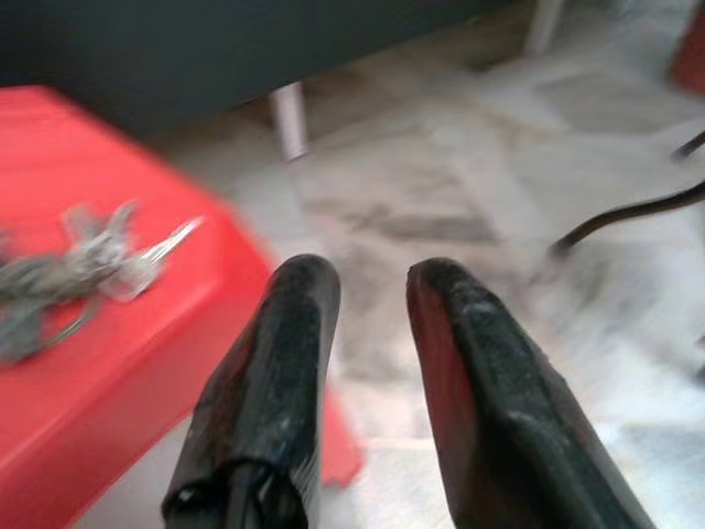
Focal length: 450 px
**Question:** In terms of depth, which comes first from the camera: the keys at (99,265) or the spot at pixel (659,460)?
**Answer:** The keys at (99,265) is closer to the camera.

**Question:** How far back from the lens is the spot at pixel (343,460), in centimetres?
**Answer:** Around 48.7 cm.

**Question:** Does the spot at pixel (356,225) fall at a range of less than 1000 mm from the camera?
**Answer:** Yes.

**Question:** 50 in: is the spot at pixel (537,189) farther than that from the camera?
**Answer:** No.

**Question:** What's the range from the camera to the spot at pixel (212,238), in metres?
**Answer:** Approximately 0.216 m.

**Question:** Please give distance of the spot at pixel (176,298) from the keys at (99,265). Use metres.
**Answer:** Close to 0.036 m.

